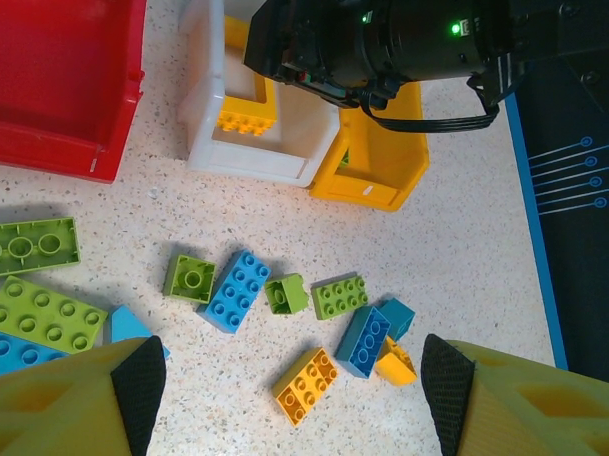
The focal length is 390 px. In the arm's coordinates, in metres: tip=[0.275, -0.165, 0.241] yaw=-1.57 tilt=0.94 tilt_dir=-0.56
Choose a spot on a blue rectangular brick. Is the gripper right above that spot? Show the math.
Blue rectangular brick: at (7, 353)
Where the gripper would land: (103, 336)
Error right in the image ≈ -0.056 m
Error up in the image ≈ -0.009 m
Image right, in the arm's axes = (cos(yaw), sin(yaw)) = (cos(-1.57), sin(-1.57)) = (0.001, -1.000)
Image up, in the arm's axes = (-sin(yaw), cos(yaw)) = (1.000, 0.001)
Move = error right × image right + error up × image up = -0.056 × (0.001, -1.000) + (-0.009) × (1.000, 0.001) = (-0.009, 0.056) m
New position = tip + move = (0.275, -0.165) + (-0.009, 0.056) = (0.266, -0.109) m
Length of the move = √((-0.009)² + 0.056²) = 0.057 m
Lined up (within 0.02 m)? 0.057 ≥ 0.02, so no
